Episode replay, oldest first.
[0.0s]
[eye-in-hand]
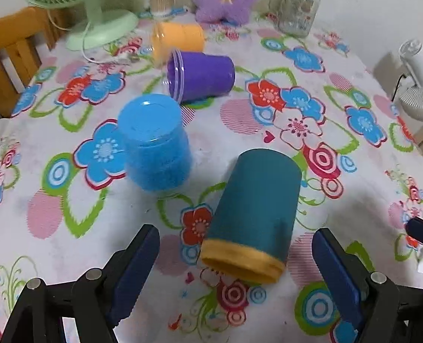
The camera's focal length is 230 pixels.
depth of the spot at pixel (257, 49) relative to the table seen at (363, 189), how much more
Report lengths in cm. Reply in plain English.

Something like 13.5 cm.

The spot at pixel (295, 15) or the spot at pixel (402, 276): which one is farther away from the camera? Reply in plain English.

Looks like the spot at pixel (295, 15).

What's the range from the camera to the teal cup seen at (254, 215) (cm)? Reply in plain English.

Approximately 15.9 cm.

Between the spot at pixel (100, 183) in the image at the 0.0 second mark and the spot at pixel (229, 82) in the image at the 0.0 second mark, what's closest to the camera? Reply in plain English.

I'd say the spot at pixel (100, 183) in the image at the 0.0 second mark.

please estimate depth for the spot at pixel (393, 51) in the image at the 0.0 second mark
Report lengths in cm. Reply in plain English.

That's 55.2 cm.

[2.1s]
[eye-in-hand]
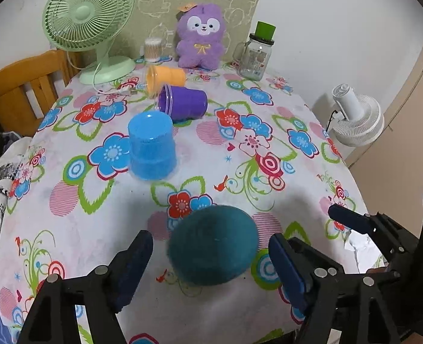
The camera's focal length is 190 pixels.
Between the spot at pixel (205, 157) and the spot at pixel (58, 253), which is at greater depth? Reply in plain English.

Looks like the spot at pixel (205, 157).

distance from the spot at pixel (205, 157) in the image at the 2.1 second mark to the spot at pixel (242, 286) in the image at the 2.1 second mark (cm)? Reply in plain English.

That's roughly 19.4 cm.

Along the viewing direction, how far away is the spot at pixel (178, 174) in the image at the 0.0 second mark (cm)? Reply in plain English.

21.0 cm or so.

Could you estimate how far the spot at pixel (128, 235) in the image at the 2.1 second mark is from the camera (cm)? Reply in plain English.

Maybe 19.7 cm.

